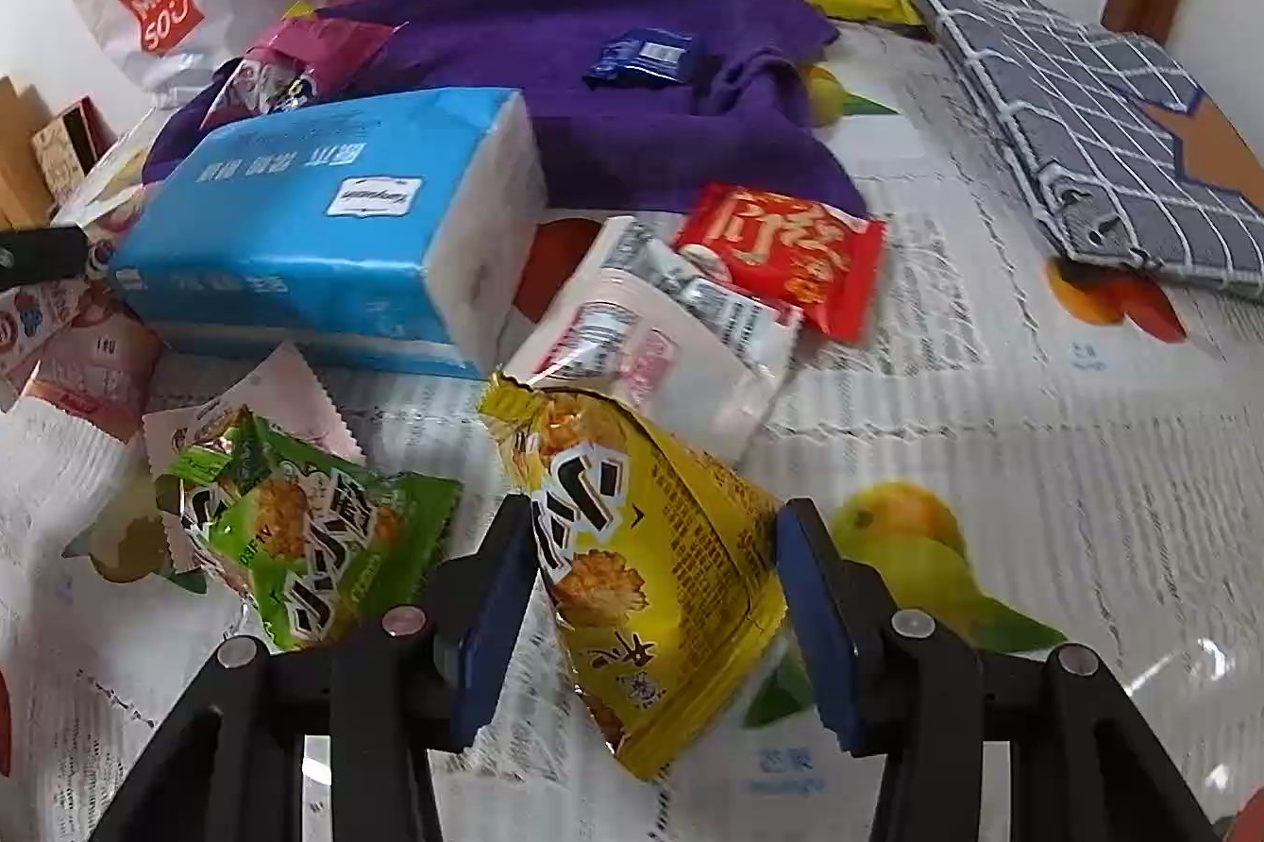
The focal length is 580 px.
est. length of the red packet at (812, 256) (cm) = 6.5
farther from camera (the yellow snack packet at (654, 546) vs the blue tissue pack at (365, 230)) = blue tissue pack
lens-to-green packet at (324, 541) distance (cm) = 11.1
